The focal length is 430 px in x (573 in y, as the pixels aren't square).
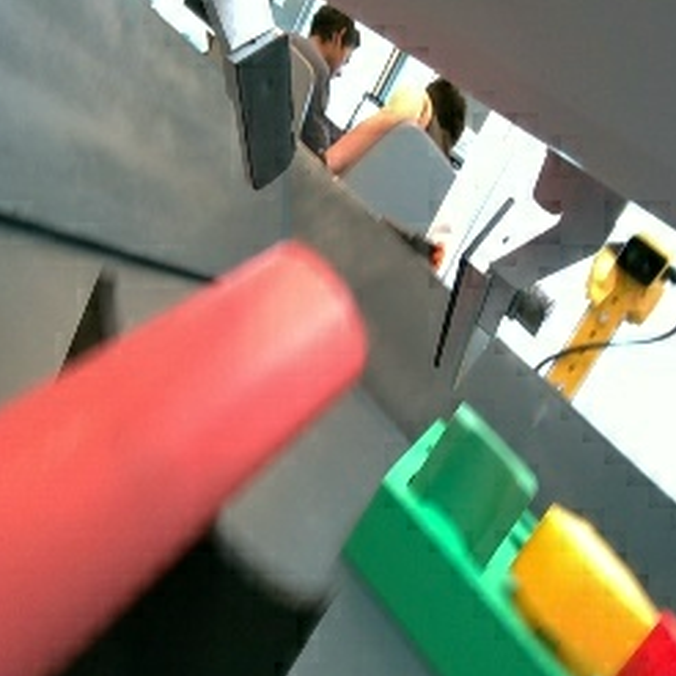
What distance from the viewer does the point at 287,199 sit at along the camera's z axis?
632 mm

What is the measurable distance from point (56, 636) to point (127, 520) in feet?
0.072

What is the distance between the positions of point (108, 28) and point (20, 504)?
0.384 meters

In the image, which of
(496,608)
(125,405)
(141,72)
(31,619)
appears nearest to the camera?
(31,619)

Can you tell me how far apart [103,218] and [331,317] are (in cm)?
28.2

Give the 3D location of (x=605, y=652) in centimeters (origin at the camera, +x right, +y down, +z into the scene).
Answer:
(14.8, 13.0, 23.7)

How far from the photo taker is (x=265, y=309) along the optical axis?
137 mm

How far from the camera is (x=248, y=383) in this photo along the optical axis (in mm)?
124

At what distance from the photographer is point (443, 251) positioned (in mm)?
603

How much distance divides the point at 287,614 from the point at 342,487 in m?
0.230

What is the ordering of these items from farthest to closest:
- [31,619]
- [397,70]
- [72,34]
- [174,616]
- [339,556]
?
[397,70]
[72,34]
[339,556]
[174,616]
[31,619]

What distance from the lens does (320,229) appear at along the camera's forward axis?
0.616 metres

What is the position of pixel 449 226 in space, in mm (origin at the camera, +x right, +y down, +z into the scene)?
(156, -117, 602)

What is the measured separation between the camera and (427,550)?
0.857 ft

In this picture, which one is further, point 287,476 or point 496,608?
point 287,476

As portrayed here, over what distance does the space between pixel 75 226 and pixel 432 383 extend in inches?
15.69

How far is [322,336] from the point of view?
0.464 feet

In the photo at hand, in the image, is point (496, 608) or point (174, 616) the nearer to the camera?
point (174, 616)

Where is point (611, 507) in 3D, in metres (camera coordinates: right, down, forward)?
(0.293, 0.136, 0.460)

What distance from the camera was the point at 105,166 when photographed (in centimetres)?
35.0

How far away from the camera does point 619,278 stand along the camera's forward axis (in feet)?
1.720

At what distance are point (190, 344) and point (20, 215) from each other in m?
0.247

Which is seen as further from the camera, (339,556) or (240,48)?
(339,556)
